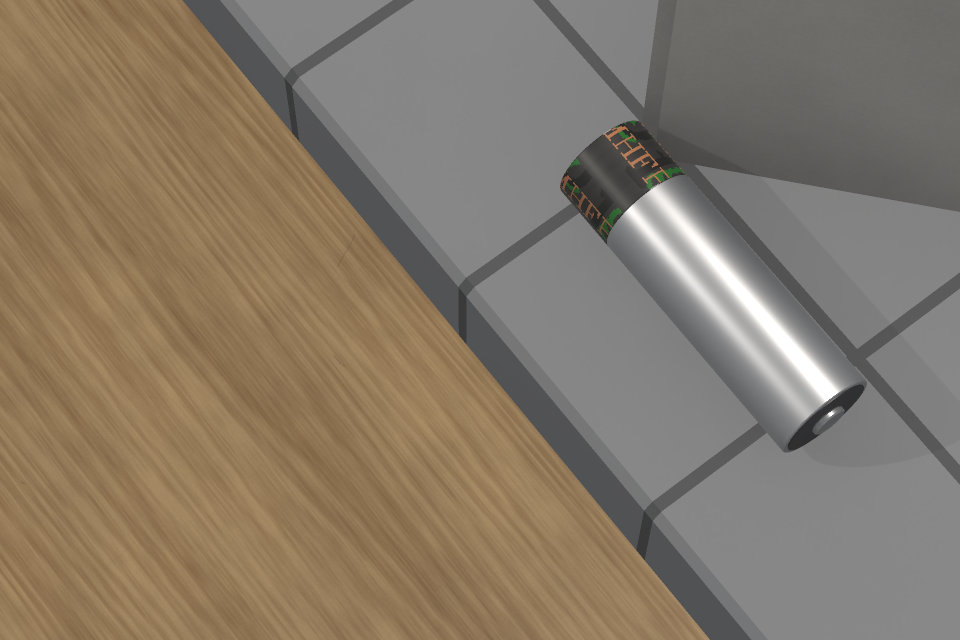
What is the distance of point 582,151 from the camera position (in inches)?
20.54

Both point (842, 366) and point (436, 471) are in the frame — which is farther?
point (436, 471)

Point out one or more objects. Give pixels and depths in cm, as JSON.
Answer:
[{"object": "battery", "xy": [712, 286], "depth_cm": 51.0}]

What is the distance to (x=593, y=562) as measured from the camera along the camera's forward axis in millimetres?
1252

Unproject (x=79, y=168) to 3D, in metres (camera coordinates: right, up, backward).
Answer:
(-0.200, 0.076, -1.329)

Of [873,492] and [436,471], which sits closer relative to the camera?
[873,492]

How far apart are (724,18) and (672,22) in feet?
0.051

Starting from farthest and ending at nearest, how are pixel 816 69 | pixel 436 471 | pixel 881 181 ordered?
pixel 436 471, pixel 881 181, pixel 816 69

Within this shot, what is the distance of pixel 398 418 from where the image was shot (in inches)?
50.35

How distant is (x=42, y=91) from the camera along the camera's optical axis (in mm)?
1345

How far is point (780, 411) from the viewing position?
0.504 meters

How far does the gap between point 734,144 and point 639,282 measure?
0.114 ft

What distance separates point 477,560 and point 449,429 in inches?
2.63

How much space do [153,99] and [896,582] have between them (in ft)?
2.901

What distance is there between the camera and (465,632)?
48.78 inches

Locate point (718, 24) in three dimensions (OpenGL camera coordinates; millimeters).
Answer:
(44, 54, -487)

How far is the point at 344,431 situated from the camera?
4.188ft

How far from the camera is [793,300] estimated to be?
513mm
